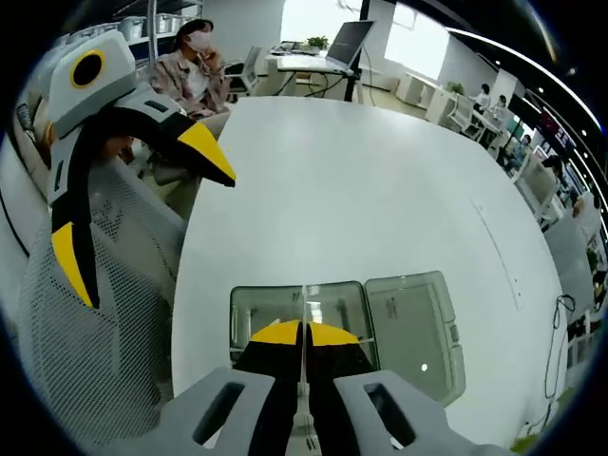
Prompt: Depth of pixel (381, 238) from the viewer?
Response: The depth of pixel (381, 238) is 25.9 centimetres.

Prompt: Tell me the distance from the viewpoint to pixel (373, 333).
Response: The range from the camera to pixel (373, 333) is 15.2 centimetres.

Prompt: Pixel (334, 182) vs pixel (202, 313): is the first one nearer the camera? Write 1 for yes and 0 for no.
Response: 0

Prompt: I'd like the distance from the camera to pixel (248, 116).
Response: Pixel (248, 116) has a depth from the camera of 43.9 centimetres.

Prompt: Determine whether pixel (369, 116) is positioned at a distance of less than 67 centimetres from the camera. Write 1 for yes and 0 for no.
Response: 1

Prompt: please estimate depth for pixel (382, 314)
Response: The estimated depth of pixel (382, 314) from the camera is 17.1 centimetres.

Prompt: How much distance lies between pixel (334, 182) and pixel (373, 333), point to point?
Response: Measured point to point, pixel (334, 182) and pixel (373, 333) are 23.3 centimetres apart.

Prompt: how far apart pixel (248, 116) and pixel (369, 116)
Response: The distance from pixel (248, 116) to pixel (369, 116) is 35.7 centimetres.

